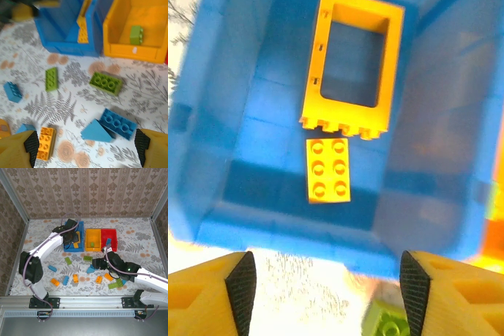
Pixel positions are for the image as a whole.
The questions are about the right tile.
Q: Based on the wrist camera image, which vertical direction must the end effector shift to point directly at the blue bin @ (x=210, y=131)? up
For the blue bin @ (x=210, y=131), what's the left/right correction for the gripper, in centimeters? 6 left
After going 4.9cm forward, am I still short of the blue bin @ (x=210, y=131)? (yes/no) Yes
Compute the distance from the fingertips to the orange brick @ (x=328, y=171). Report lengths in centimeters. Leave out the unit. 12
